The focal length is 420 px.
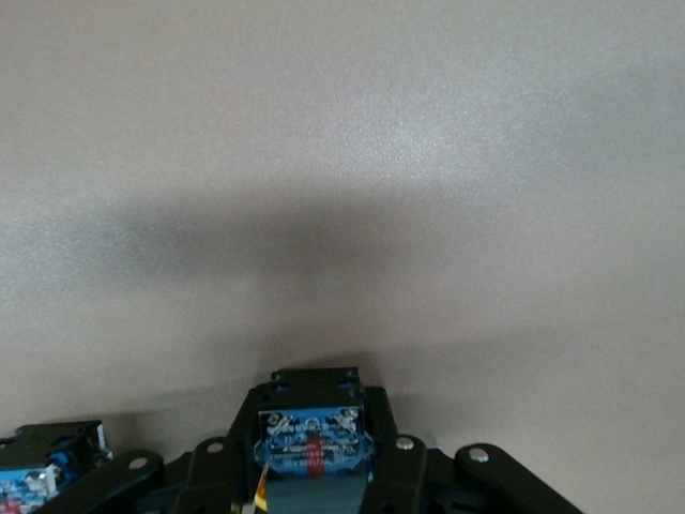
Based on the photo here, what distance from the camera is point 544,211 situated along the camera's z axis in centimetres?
14.9

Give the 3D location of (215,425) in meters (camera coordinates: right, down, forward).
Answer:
(-0.052, 0.068, 0.167)

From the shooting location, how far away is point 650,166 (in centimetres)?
14.5

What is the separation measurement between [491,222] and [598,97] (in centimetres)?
5.5

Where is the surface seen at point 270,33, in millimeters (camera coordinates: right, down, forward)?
(-26, -77, 141)

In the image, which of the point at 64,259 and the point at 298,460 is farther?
the point at 64,259

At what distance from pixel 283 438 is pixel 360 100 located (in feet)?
0.384

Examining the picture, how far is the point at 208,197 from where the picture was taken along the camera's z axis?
0.151 m

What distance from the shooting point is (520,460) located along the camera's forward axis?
0.543 feet

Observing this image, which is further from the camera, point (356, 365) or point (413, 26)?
point (356, 365)

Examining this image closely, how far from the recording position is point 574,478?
0.545 feet

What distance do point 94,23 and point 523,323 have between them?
0.188 metres

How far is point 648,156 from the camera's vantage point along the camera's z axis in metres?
0.145

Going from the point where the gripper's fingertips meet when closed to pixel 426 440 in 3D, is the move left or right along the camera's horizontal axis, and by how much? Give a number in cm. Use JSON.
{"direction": "right", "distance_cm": 4.4}

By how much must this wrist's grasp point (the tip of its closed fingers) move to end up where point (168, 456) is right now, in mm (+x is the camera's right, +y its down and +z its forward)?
(-63, 23, 7)

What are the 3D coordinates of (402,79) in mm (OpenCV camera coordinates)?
(20, -62, 143)

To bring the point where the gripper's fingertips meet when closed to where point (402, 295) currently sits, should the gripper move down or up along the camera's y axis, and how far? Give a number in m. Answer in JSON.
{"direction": "up", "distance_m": 0.046}

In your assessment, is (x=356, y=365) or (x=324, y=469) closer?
(x=324, y=469)

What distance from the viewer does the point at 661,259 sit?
0.150m

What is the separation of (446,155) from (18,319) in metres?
0.176

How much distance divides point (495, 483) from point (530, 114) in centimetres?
11.7

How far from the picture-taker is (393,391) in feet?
0.534

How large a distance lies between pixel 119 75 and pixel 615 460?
0.239 meters

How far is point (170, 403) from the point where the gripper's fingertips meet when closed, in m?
0.059

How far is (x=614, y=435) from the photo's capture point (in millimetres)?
162
